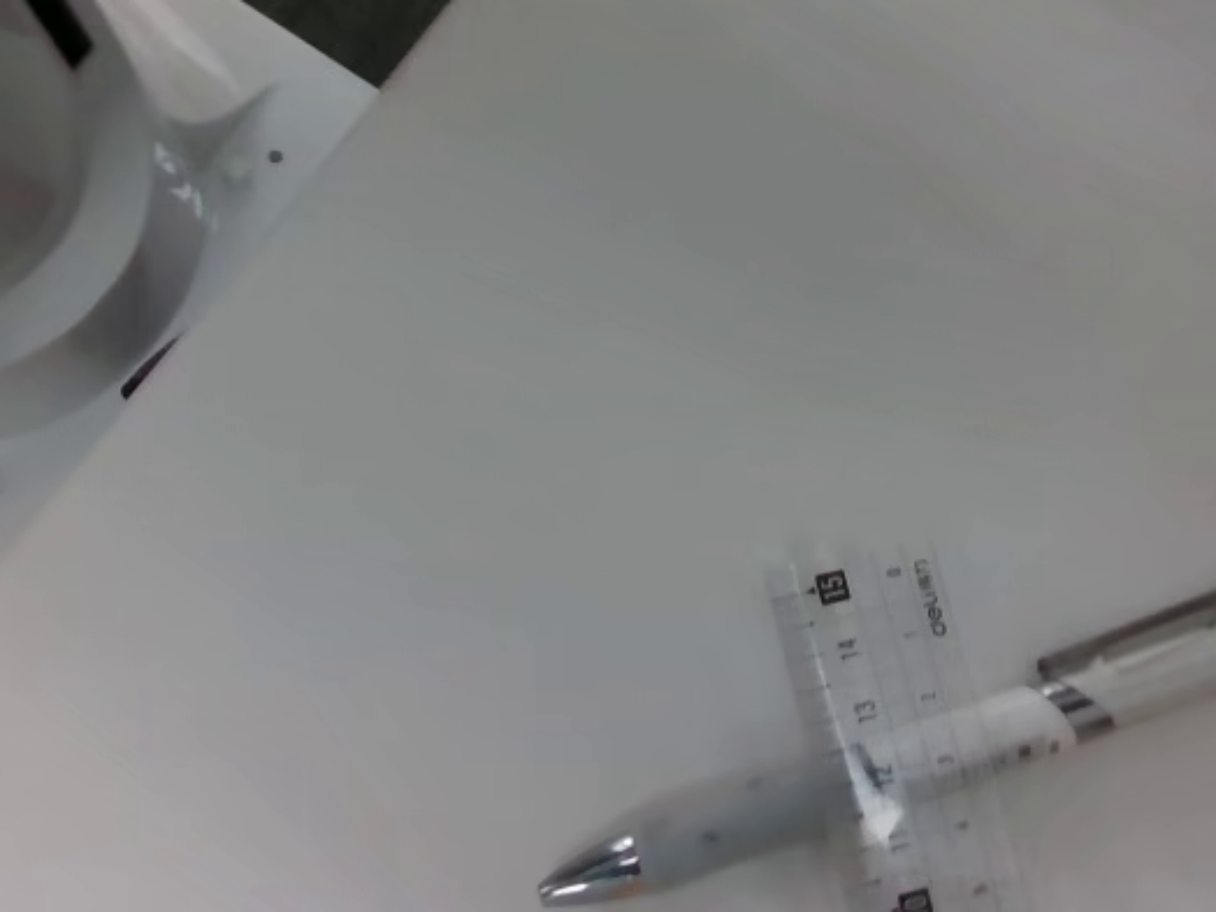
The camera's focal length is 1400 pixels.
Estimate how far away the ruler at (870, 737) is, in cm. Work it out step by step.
Physical size ≈ 2.5 cm
Opposite edges: (813, 751), (965, 715)
Size in pixels = √((965 − 813)² + (751 − 715)²) = 156 px
Depth = focal length × physical size ÷ size in pixels = 1400 × 2.5 ÷ 156 = 22.4 cm
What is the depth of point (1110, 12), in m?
0.276
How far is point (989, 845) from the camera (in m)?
0.228
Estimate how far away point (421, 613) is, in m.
0.235
